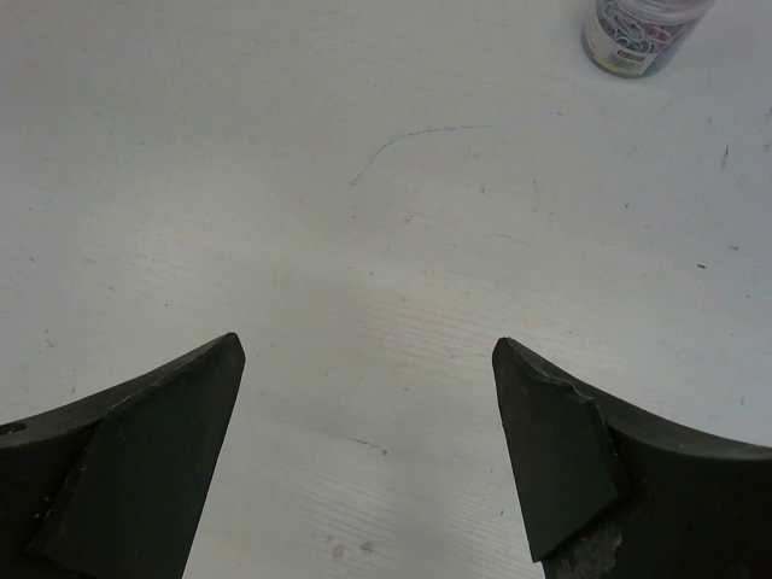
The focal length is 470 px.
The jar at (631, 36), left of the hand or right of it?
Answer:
Right.
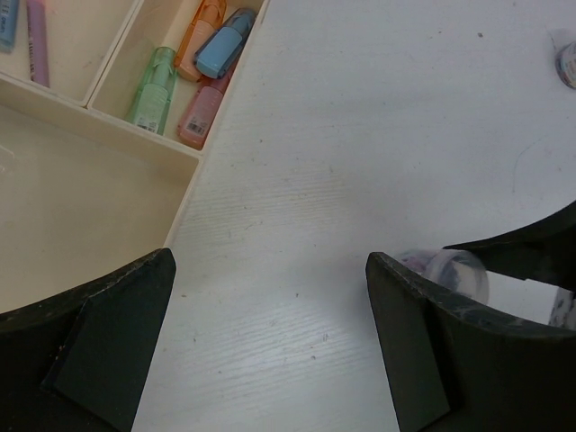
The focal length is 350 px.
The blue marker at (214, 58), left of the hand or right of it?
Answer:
Left.
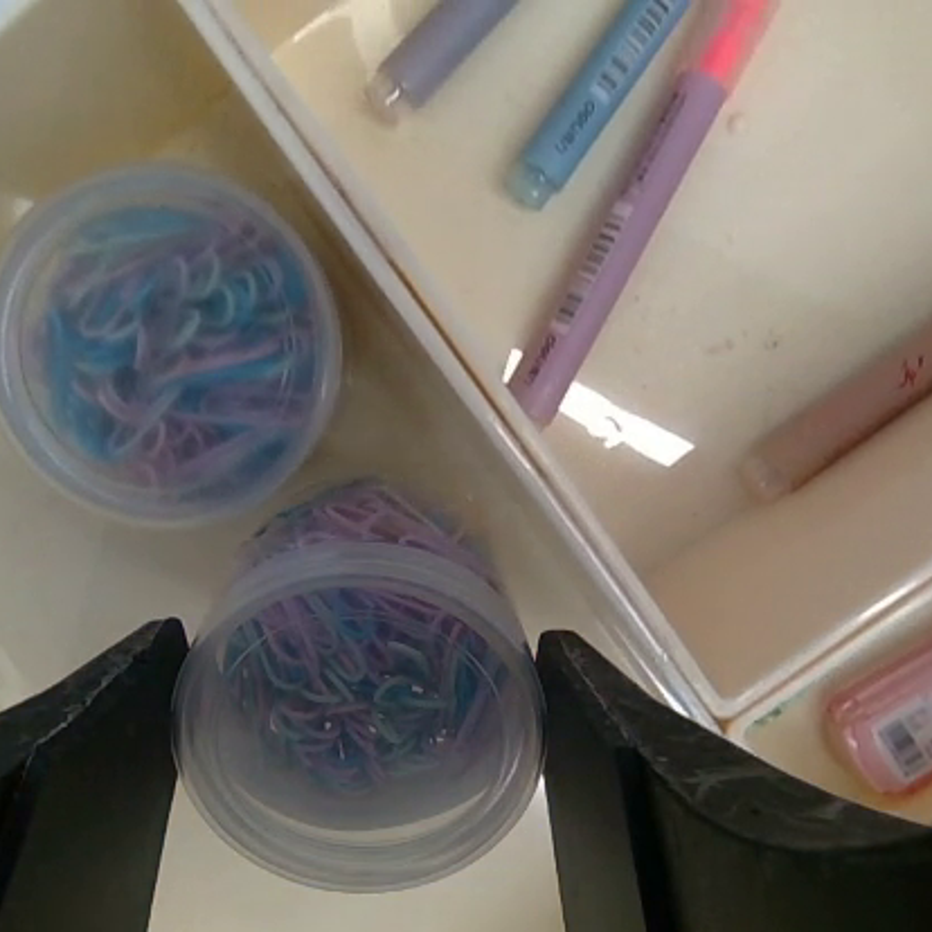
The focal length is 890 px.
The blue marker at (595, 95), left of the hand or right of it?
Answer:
Right.
